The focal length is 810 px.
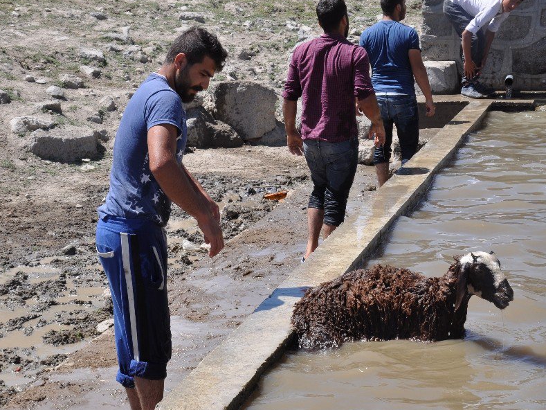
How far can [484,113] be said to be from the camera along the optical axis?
10928mm

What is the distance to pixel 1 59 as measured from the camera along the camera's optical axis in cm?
1306

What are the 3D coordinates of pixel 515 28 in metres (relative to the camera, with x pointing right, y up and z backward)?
(3.57, 2.61, -11.94)

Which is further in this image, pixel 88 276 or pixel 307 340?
pixel 88 276

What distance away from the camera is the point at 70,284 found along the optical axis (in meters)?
6.80

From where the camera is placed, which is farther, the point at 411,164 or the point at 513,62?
the point at 513,62

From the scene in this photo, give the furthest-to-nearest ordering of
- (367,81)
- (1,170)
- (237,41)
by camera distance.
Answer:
(237,41) > (1,170) > (367,81)

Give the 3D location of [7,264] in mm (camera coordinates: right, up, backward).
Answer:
(-2397, -540, -7259)

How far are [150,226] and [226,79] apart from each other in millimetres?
10678

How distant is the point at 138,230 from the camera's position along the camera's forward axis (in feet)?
11.6

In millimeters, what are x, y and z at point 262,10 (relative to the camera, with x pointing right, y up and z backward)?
(-247, 4625, -19143)

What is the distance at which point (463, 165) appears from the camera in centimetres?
834

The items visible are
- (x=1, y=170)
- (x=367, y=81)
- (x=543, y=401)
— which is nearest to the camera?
(x=543, y=401)

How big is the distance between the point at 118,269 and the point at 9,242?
4.69m

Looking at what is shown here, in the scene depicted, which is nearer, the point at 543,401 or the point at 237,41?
the point at 543,401

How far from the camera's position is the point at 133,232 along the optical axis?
354 cm

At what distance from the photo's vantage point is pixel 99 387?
4.86 metres

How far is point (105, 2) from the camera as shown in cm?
1782

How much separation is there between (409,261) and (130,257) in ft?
8.32

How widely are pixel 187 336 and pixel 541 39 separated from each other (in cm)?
845

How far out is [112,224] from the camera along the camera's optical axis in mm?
3582

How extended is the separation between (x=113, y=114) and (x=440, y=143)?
539cm

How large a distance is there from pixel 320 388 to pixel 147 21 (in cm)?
1417
